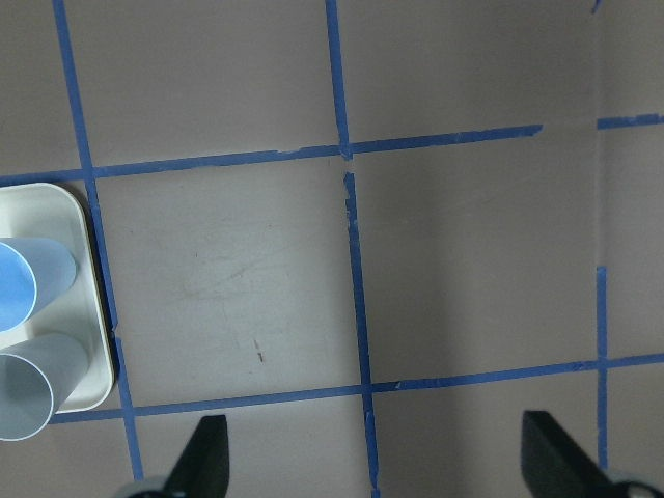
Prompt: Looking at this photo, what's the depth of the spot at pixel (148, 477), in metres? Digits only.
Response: 0.496

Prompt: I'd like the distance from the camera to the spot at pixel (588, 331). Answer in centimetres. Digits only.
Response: 48.3

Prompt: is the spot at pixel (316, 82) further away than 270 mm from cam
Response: yes

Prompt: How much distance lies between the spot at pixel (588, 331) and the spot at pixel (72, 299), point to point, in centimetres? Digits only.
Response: 50.8

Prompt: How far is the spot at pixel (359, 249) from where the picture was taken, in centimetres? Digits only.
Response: 46.3

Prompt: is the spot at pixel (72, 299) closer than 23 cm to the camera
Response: no

